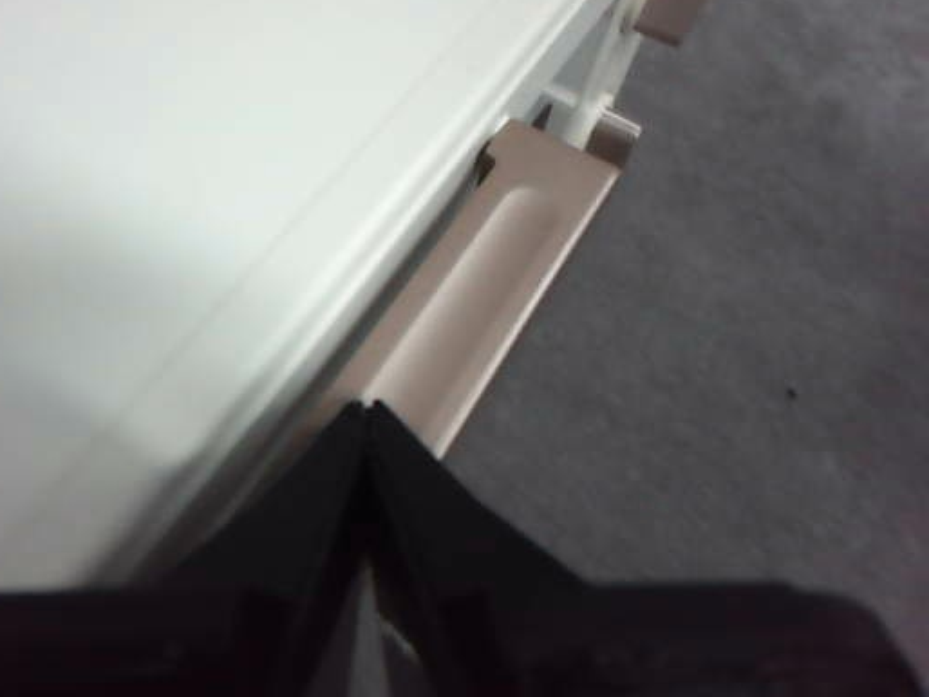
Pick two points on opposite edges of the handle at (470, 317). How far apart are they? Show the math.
Physical size ≈ 2.2 cm
Endpoints: (411, 277), (510, 344)
Size in the image = √((510 − 411)² + (344 − 277)²) = 120 px
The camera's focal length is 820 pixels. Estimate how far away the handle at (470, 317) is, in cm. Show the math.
Depth = focal length × physical size ÷ size in the image = 820 × 2.2 ÷ 120 = 15.0 cm
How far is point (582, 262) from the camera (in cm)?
38.5
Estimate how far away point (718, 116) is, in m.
0.44
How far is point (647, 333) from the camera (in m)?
0.37
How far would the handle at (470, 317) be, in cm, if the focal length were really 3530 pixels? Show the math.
Depth = focal length × physical size ÷ size in the image = 3530 × 2.2 ÷ 120 = 64.7 cm
